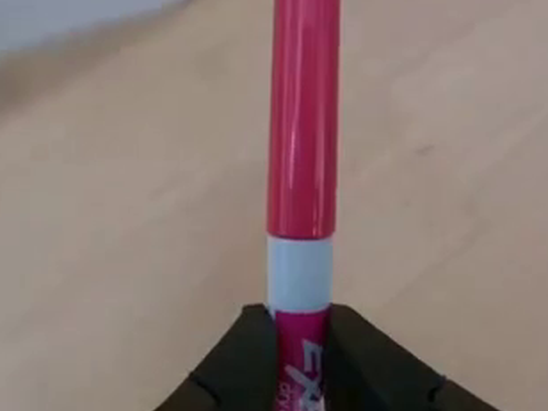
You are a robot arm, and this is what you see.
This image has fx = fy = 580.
Question: Looking at this photo, what's the depth of the point at (251, 128)?
Answer: It's 6 inches away.

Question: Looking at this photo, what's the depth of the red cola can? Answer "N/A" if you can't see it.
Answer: N/A

Question: From this vantage point, how far off is the pink cap? Answer "N/A" if you can't see it.
Answer: I'd estimate 3 inches.

Question: Need depth of the point at (150, 312) from the camera.
Answer: Roughly 5 inches from the viewpoint.

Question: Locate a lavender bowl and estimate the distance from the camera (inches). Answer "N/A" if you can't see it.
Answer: N/A

